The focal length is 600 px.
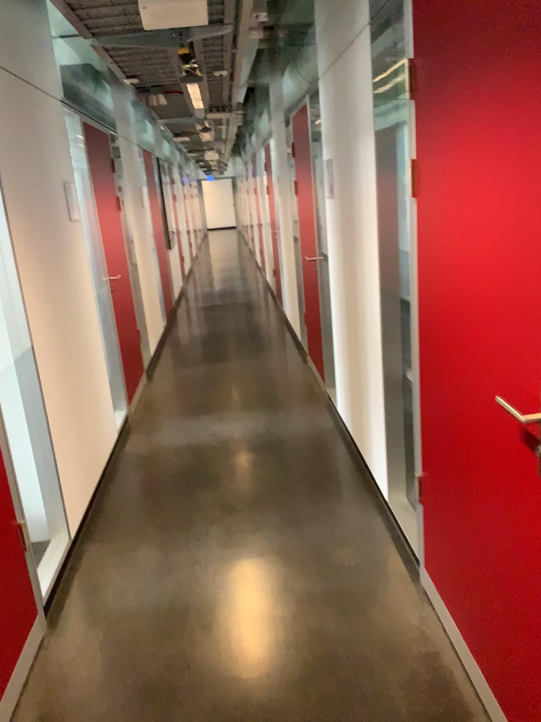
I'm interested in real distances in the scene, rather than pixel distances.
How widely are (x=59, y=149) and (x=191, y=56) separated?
863mm

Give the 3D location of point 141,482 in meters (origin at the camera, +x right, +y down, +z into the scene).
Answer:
(-0.75, 0.76, 3.52)

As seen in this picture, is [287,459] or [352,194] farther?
[287,459]

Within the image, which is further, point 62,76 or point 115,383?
point 115,383

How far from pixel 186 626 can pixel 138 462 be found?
162cm

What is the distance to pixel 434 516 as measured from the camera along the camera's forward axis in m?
2.17

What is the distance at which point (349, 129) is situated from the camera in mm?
2789

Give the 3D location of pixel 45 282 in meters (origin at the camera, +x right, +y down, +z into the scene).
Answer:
(-1.01, -0.32, 2.71)

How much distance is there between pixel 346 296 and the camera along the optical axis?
311 cm

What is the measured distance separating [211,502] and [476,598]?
5.58ft

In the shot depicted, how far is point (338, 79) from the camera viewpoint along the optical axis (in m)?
3.05

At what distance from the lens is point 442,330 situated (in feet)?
6.20

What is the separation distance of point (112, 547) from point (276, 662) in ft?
3.63

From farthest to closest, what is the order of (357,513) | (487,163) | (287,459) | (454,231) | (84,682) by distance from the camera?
(287,459) > (357,513) > (84,682) > (454,231) > (487,163)

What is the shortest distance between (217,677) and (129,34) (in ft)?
8.84

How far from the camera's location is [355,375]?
326 cm

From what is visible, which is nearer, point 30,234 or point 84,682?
point 84,682

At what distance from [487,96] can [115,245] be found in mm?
3550

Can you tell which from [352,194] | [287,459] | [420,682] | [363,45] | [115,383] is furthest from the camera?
[115,383]

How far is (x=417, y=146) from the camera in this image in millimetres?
1953

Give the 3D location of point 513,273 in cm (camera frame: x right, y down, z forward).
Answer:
(56, -18, 138)

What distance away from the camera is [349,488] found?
10.6ft

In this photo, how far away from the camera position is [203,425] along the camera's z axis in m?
4.34
